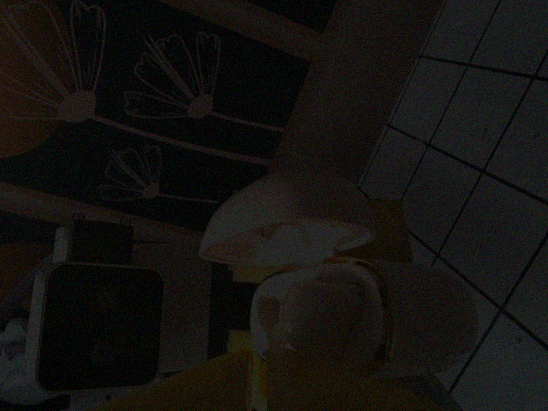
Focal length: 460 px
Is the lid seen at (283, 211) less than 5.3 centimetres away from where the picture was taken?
no
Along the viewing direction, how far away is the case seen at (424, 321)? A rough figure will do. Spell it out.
nine centimetres
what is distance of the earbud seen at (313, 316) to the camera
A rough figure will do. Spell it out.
nine centimetres
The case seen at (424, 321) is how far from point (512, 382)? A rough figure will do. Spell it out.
thirty-eight centimetres
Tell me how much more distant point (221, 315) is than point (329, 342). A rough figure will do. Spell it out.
eight centimetres
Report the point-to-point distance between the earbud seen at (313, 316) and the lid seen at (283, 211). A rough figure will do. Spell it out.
two centimetres
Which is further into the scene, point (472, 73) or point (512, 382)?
point (472, 73)
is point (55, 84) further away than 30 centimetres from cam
yes
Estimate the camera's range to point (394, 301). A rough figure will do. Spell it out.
eight centimetres
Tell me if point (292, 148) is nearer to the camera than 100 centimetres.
yes
